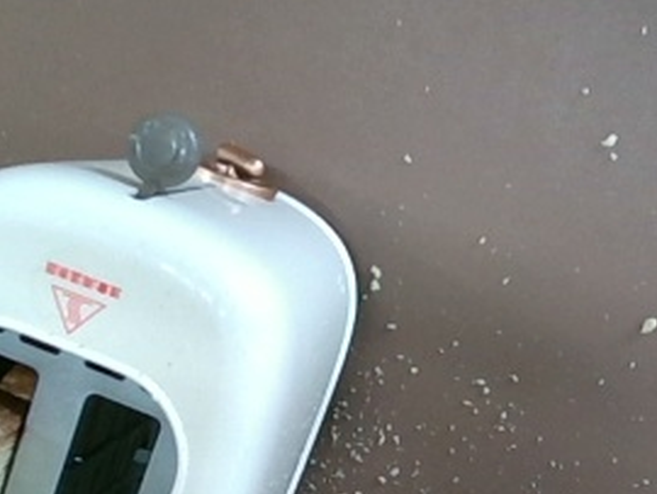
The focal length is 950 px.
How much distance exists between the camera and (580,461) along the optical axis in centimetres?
43.4

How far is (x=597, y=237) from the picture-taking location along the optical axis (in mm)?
425

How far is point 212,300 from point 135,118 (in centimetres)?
18.8

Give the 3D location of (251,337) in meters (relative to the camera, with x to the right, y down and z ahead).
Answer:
(-0.023, 0.028, 0.294)

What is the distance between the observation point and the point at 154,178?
0.309 m

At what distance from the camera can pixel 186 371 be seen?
0.956ft

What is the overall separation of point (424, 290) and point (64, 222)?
0.634 feet

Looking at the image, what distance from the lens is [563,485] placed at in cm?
43.6

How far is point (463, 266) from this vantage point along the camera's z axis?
1.429 feet

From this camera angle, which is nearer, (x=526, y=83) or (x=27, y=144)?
(x=526, y=83)

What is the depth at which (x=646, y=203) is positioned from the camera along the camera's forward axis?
0.420 metres

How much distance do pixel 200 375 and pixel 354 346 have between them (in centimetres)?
16.5

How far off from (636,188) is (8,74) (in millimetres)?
295

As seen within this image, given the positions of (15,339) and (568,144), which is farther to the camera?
(568,144)

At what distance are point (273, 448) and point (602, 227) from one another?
0.193 metres

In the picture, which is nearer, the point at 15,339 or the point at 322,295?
the point at 15,339

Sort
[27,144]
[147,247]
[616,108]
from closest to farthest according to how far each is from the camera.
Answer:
1. [147,247]
2. [616,108]
3. [27,144]

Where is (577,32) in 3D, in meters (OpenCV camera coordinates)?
(0.112, -0.095, 0.419)

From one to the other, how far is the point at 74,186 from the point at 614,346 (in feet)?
0.833

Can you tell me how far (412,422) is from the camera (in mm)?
446

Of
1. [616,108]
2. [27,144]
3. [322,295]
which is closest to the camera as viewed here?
[322,295]

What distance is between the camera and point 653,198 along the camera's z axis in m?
0.419

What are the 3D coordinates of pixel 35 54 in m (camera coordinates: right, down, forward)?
(-0.134, -0.088, 0.459)
